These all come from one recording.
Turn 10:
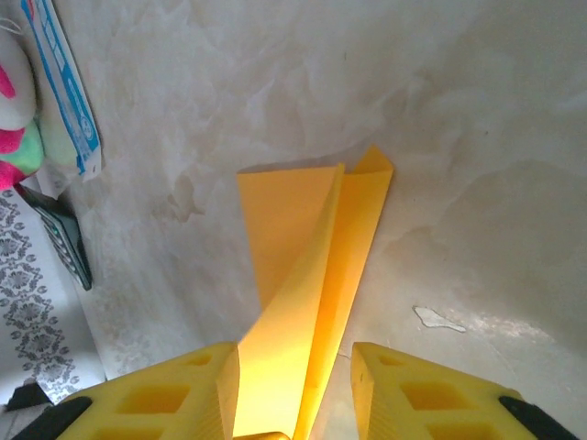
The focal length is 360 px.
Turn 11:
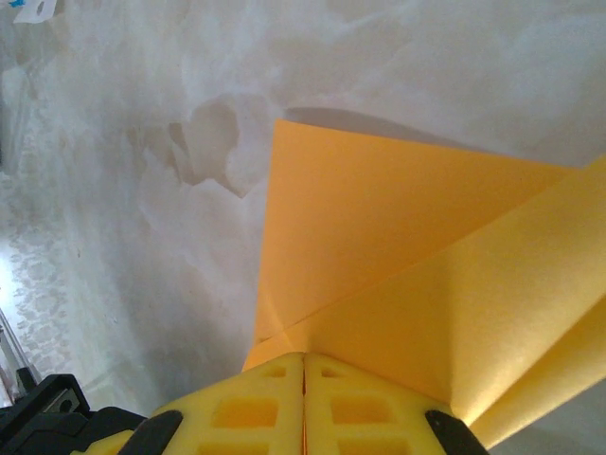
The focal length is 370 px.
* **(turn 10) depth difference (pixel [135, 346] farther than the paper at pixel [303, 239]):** 27.4 centimeters
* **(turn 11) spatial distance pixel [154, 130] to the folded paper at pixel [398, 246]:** 10.9 centimeters
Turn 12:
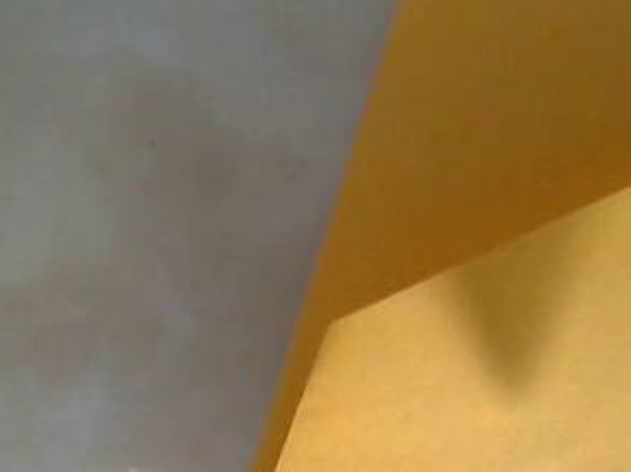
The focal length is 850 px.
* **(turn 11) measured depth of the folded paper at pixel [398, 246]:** 7.3 centimeters
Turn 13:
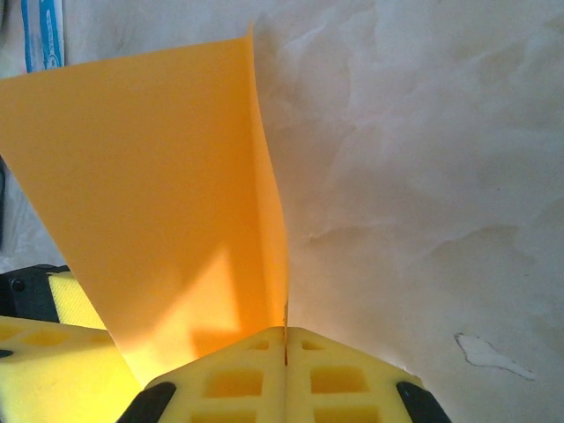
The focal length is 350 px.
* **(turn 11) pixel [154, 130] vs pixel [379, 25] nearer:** pixel [379, 25]
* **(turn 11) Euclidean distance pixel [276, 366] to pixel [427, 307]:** 3.5 centimeters
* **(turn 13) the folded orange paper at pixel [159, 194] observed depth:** 9.9 centimeters
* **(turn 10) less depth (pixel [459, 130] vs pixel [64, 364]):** pixel [459, 130]
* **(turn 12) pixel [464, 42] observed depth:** 10.8 centimeters
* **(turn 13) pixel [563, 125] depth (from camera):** 7.1 centimeters
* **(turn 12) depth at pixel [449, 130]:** 10.9 centimeters
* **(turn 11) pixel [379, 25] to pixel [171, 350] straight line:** 14.3 centimeters
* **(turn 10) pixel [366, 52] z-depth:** 10.7 centimeters
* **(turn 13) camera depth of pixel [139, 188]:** 9.7 centimeters
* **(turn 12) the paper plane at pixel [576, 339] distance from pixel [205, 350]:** 5.2 centimeters
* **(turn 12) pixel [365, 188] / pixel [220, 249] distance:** 2.3 centimeters
